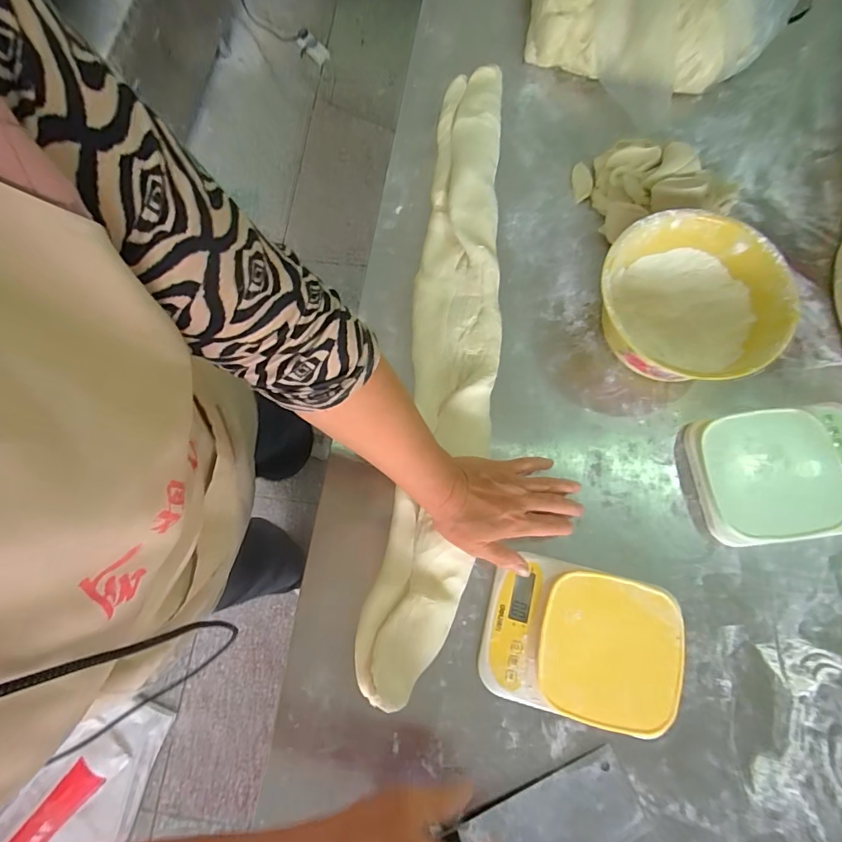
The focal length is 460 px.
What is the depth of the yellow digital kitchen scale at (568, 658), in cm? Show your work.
Endpoints: (485, 618), (685, 671)
Physical size ≈ 22.0 cm
Size in the image = sqrt((685 - 485)^2 + (671 - 618)^2) = 207 px
Distance = focal length * physical size / size in the image = 460 * 22.0 / 207 = 48.9 cm
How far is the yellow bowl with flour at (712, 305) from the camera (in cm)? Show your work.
Endpoints: (600, 294), (799, 296)
Physical size ≈ 24.0 cm
Size in the image = sqrt((799 - 600)^2 + (296 - 294)^2) = 199 px
Distance = focal length * physical size / size in the image = 460 * 24.0 / 199 = 55.5 cm
